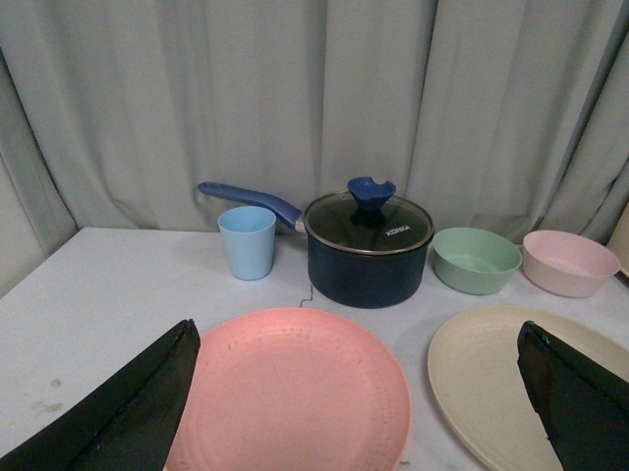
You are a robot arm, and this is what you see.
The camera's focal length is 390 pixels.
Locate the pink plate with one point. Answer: [296, 388]
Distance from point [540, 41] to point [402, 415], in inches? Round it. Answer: approx 18 in
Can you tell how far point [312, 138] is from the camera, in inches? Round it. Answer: The depth is 22 in.
